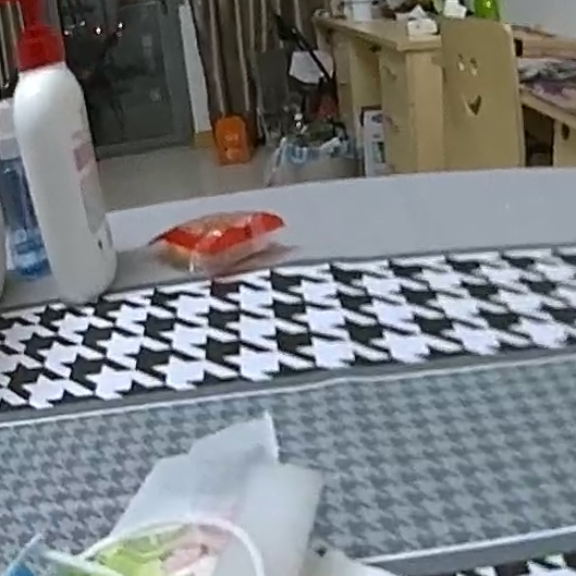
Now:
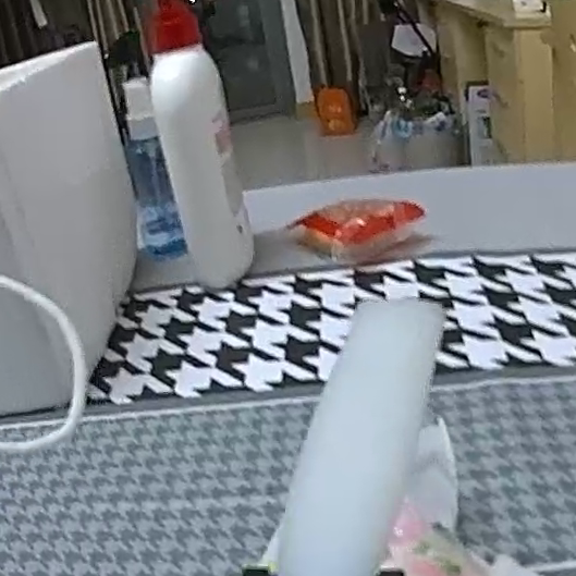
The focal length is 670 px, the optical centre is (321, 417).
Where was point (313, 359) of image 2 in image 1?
[162, 367]
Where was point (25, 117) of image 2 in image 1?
out of view
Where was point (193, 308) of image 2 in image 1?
[54, 324]
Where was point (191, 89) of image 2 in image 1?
[50, 106]
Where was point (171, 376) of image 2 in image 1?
[27, 388]
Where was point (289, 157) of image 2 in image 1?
[186, 186]
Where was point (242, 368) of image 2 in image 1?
[94, 378]
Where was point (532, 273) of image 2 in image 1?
[389, 277]
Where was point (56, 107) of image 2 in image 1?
out of view
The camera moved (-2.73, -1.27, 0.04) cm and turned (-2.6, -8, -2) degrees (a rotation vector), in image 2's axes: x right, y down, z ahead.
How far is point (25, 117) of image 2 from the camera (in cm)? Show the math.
Same point in image 1: out of view, so can't triangulate
Estimated depth: about 26.9 cm
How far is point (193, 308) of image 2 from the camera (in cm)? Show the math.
Same point in image 1: (54, 324)
Lens distortion: too large to triangulate
Estimated depth: about 38.6 cm
